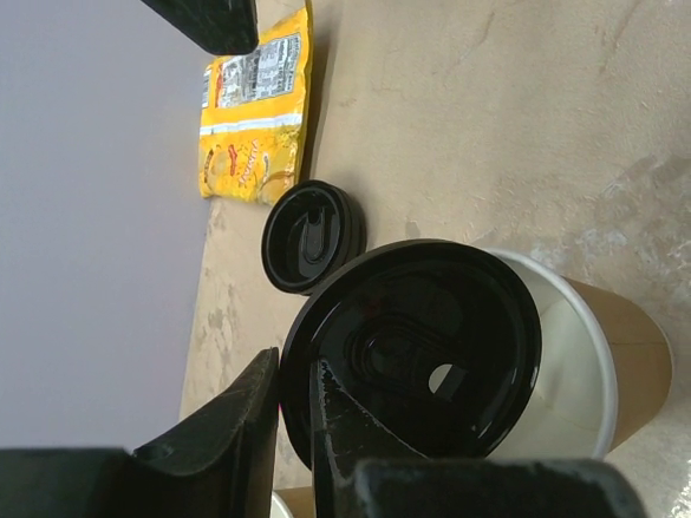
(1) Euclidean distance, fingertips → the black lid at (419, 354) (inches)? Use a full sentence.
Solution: Right now, the black lid at (419, 354) is 1.8 inches from the gripper tips.
